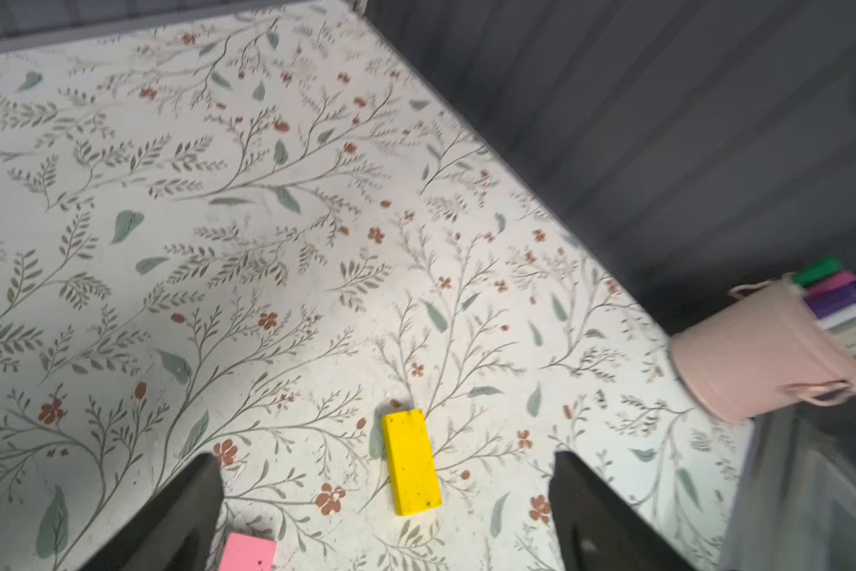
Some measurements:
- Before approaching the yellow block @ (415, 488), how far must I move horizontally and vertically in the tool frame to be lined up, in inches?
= right by 0.9 and down by 6.7
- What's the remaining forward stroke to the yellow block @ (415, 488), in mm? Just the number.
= 107
